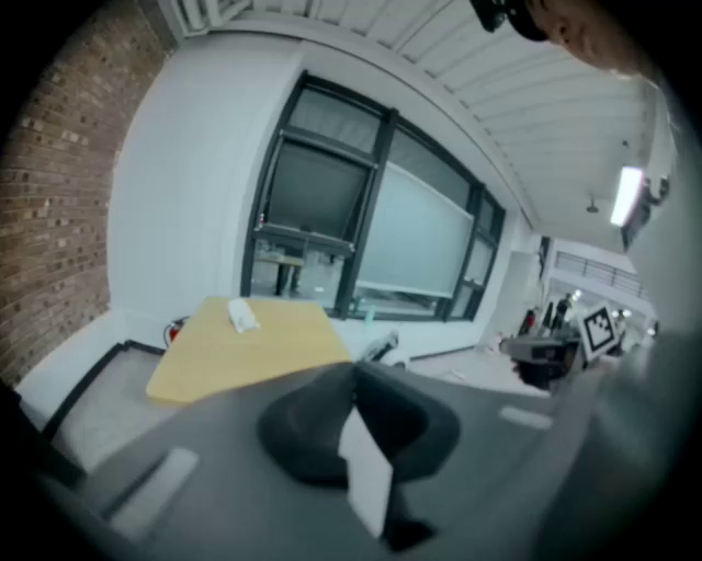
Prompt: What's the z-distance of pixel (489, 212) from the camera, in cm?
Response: 201

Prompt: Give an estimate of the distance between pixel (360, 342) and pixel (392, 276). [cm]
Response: 79

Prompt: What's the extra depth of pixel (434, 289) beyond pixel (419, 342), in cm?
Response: 43

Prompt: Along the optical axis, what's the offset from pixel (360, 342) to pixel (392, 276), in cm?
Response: 41

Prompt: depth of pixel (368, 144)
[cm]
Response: 137

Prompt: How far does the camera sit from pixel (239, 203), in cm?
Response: 84

